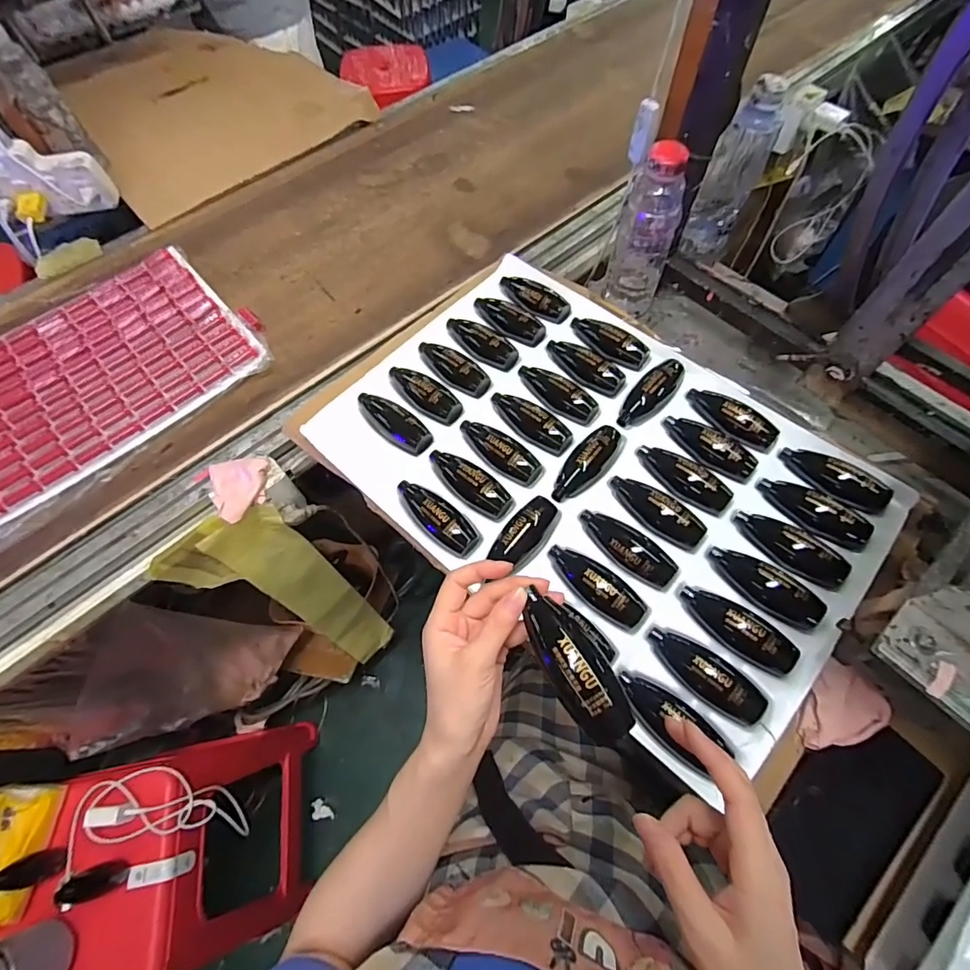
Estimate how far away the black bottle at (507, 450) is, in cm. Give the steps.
Edge pixels: (461, 424), (538, 479)
Real size ≈ 10.1 cm
Size in the image = √((538 - 461)² + (479 - 424)²) = 95 px
Focal length ≈ 490 px
Depth = focal length × real size / size in the image = 490 × 10.1 / 95 = 52.1 cm
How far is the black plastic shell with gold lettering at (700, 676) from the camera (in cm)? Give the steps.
Edge pixels: (649, 632), (762, 717)
Real size ≈ 12.0 cm
Size in the image = √((762 - 649)² + (717 - 632)²) = 141 px
Depth = focal length × real size / size in the image = 490 × 12.0 / 141 = 41.7 cm
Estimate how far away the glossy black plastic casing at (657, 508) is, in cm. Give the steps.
Edge pixels: (609, 482), (702, 541)
Real size ≈ 10.8 cm
Size in the image = √((702 - 609)² + (541 - 482)²) = 110 px
Depth = focal length × real size / size in the image = 490 × 10.8 / 110 = 48.1 cm
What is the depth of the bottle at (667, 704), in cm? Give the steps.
Edge pixels: (622, 672), (734, 756)
Real size ≈ 11.8 cm
Size in the image = √((734 - 622)² + (756 - 672)²) = 140 px
Depth = focal length × real size / size in the image = 490 × 11.8 / 140 = 41.3 cm
